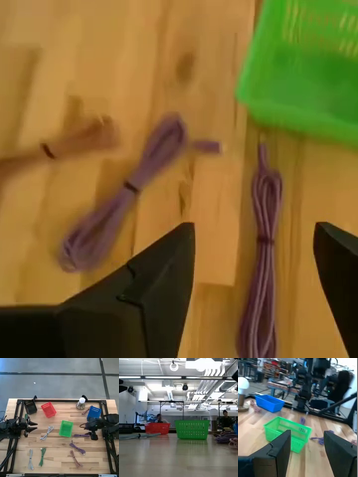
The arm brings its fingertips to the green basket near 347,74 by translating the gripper 101 millimetres to the right, 43 millimetres up and 221 millimetres forward.
